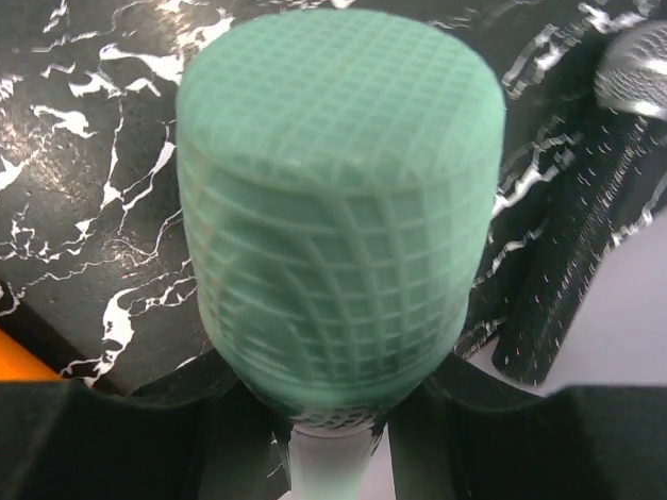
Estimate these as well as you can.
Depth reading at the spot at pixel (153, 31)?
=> Relative to the camera, the spot at pixel (153, 31) sits at a depth of 18.3 centimetres.
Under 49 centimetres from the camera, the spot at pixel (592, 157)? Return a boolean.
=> true
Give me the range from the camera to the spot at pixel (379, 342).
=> The distance between the lens and the spot at pixel (379, 342) is 6.7 centimetres.
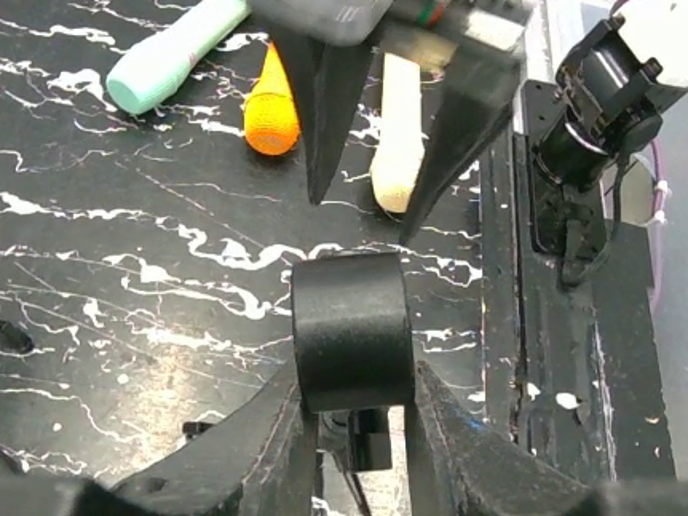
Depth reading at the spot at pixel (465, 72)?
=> Relative to the camera, the spot at pixel (465, 72) sits at a depth of 20.3 centimetres.
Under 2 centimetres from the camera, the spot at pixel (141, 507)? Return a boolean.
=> false
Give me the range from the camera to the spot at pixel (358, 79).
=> The distance between the lens and the spot at pixel (358, 79) is 28.6 centimetres.
